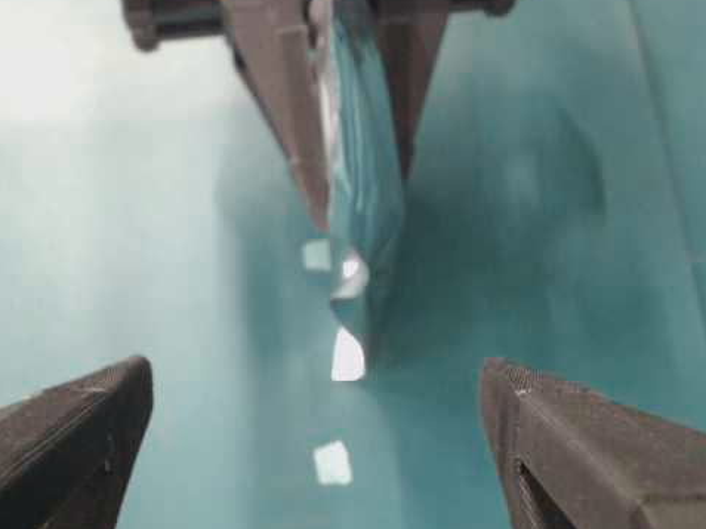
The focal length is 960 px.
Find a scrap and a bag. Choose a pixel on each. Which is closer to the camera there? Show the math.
Scrap: pixel (330, 461), depth: about 22.9 cm
Bag: pixel (360, 156), depth: about 14.3 cm
Comparison: 14.3 < 22.9
Closer to the camera: bag
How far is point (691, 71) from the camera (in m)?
0.266
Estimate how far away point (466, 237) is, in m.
0.248
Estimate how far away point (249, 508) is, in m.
0.225
